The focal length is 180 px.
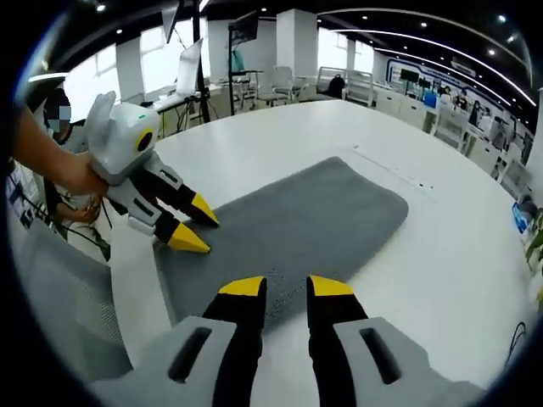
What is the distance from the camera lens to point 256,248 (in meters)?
0.209

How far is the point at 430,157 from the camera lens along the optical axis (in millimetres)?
436

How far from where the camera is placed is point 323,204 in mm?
264

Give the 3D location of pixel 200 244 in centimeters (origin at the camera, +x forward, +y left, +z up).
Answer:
(18.8, 9.2, -5.3)

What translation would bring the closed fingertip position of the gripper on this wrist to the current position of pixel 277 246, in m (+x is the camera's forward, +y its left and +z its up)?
(0.084, 0.016, -0.002)

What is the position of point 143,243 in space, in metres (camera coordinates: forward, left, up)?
(0.219, 0.219, -0.072)

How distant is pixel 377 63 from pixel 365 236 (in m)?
8.008

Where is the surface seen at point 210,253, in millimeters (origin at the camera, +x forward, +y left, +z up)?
(202, 86, -68)

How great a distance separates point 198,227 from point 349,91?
2.937 meters

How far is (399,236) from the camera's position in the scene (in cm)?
22.4

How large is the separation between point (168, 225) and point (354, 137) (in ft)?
1.716

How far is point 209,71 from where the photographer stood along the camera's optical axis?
10.647 ft

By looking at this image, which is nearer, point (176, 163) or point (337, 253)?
point (337, 253)

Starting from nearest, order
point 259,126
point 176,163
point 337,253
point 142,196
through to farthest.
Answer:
point 142,196
point 337,253
point 176,163
point 259,126

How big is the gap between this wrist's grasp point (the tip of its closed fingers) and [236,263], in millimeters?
93

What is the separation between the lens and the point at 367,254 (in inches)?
7.74

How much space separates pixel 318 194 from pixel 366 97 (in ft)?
8.922

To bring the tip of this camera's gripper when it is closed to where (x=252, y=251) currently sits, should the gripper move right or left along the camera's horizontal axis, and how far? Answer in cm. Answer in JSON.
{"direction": "left", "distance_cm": 4.5}

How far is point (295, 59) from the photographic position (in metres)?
3.208

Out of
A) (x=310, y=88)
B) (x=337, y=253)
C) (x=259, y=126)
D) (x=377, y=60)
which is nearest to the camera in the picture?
(x=337, y=253)

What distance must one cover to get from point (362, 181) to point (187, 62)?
88.9cm

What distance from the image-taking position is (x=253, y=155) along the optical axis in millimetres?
403

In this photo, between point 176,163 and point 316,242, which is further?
point 176,163

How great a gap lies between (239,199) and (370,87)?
2787mm

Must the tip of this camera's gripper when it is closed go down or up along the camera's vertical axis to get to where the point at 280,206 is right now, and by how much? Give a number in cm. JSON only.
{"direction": "up", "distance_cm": 4.4}

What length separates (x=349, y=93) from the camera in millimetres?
2323

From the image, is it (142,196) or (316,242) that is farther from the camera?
(316,242)
